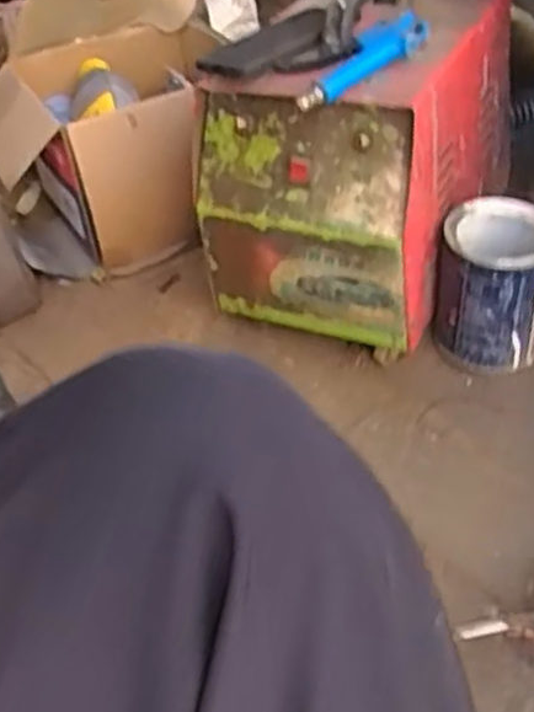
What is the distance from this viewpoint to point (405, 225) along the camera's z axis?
2.617 ft

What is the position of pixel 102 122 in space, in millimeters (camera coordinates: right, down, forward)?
(-173, -249, 979)

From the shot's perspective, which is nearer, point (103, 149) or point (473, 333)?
point (473, 333)

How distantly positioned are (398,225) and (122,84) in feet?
1.46

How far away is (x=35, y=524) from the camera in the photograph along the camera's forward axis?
296mm

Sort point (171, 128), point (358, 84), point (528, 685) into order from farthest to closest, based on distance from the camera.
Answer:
1. point (171, 128)
2. point (358, 84)
3. point (528, 685)

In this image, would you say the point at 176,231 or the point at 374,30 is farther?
the point at 176,231

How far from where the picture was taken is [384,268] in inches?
32.10

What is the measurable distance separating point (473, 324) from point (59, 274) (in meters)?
0.48

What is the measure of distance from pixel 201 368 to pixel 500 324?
0.57 metres

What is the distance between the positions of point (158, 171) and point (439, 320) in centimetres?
35.5

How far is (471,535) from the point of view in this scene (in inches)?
30.45

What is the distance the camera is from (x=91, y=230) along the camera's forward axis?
1041mm

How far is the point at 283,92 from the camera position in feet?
2.66

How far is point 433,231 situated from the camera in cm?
84.7

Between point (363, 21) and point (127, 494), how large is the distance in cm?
71.0

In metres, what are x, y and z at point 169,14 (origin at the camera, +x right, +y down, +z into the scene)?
(-0.120, -0.421, 1.120)

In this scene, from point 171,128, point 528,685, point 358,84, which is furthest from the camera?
point 171,128

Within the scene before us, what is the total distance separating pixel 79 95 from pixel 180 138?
21.3 centimetres

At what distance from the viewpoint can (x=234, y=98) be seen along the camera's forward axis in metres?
0.83

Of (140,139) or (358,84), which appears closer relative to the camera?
(358,84)

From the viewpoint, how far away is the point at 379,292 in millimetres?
834

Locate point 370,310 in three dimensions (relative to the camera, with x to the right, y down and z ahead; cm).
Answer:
(9.7, -4.3, 85.1)
